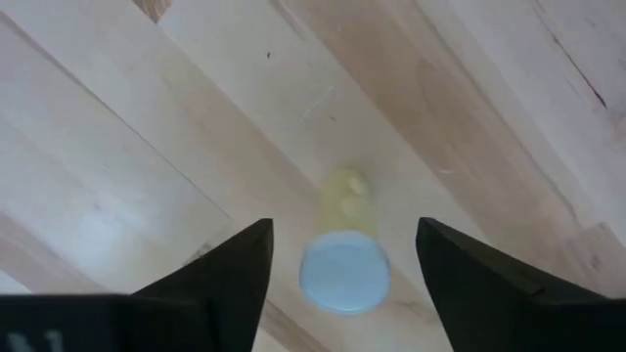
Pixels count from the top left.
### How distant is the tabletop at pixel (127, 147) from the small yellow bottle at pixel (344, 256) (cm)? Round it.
I'd say 12 cm.

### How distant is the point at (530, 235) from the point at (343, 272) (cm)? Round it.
I'd say 11 cm.

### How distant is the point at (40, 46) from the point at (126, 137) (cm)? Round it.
I'd say 5 cm.

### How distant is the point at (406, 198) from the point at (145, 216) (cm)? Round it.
I'd say 13 cm.

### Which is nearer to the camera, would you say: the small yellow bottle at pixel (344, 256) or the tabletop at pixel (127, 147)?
The nearer one is the small yellow bottle.

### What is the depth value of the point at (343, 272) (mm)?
Looks like 93 mm.

